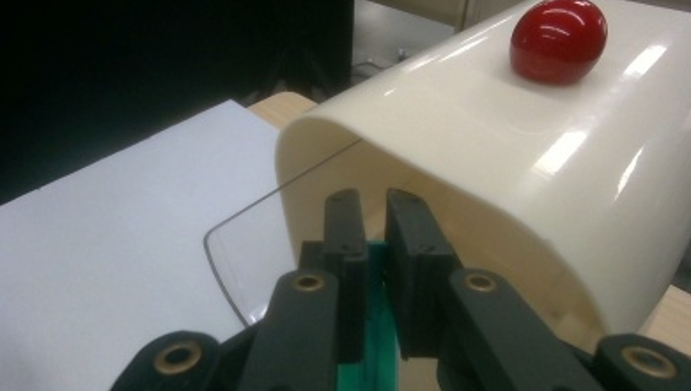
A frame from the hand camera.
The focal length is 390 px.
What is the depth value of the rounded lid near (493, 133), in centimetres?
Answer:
It's roughly 10.3 cm from the lens.
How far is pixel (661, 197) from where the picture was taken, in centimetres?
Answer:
It's 10.2 cm away.
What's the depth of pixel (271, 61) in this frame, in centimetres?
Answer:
Estimated at 120.0 cm.
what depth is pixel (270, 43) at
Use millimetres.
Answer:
The depth is 1166 mm.
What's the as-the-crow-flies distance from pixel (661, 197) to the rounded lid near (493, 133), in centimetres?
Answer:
Estimated: 4.7 cm.
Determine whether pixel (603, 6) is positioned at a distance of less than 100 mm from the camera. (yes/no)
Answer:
No.
